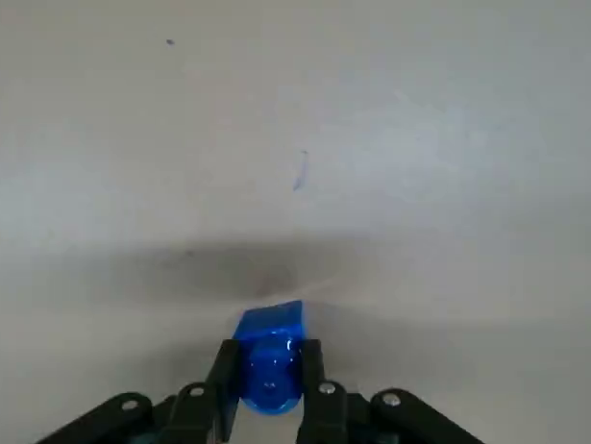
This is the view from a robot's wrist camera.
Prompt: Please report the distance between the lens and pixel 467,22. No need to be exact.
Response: about 19 cm

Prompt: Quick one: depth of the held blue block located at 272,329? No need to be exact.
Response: about 16 cm

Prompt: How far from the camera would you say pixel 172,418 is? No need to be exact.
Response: about 9 cm

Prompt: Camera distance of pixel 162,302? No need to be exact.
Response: about 20 cm

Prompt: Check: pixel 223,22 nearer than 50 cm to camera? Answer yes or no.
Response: yes

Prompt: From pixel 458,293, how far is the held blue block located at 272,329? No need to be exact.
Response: about 10 cm

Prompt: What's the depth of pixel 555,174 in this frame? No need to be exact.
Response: about 19 cm

